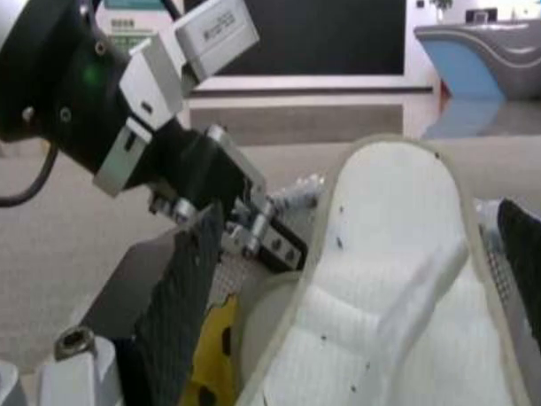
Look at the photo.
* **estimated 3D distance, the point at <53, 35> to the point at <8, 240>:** 5ft
